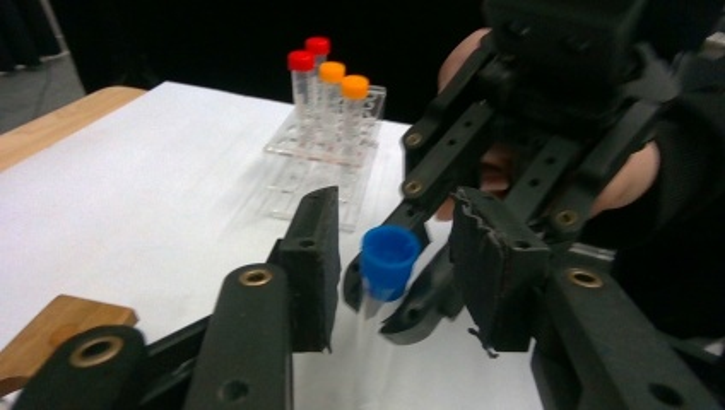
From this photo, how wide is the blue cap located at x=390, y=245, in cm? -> I'd put it at 1.4 cm.
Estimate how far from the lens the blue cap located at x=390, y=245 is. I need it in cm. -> That's 11.1 cm.
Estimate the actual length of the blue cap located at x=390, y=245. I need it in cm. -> I'd guess 2.2 cm.
